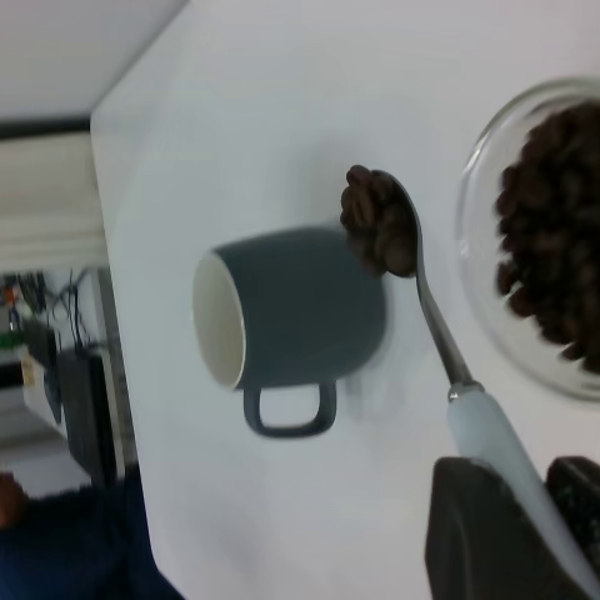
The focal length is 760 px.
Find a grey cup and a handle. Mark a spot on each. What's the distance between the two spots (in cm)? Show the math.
Grey cup: at (289, 311), depth ≈ 38.8 cm
Handle: at (328, 399), depth ≈ 44.8 cm
Difference in the image plane ≈ 5.9 cm
Depth difference = 44.8 - 38.8 = 6.0 cm
Distance = √(difference in the image plane² + depth difference²) = √(5.9² + 6.0²) = 8.4 cm
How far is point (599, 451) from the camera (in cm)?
30.2
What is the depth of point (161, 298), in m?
0.79
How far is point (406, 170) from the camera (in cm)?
38.4
